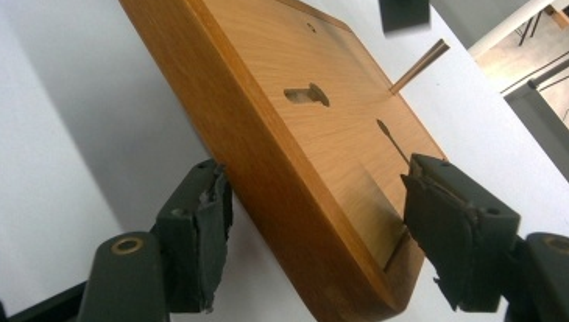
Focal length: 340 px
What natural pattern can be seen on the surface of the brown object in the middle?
wood grain
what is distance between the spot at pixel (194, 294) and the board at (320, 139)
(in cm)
5.0 centimeters
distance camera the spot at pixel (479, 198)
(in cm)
7.4 centimeters
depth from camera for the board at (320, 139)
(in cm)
9.3 centimeters
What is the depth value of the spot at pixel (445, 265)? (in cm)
7.8 centimeters
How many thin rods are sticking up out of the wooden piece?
There is one rod sticking up.
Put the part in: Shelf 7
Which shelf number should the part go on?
The part should go on shelf 7.
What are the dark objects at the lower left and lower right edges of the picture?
They are the black fingers of the gripper.
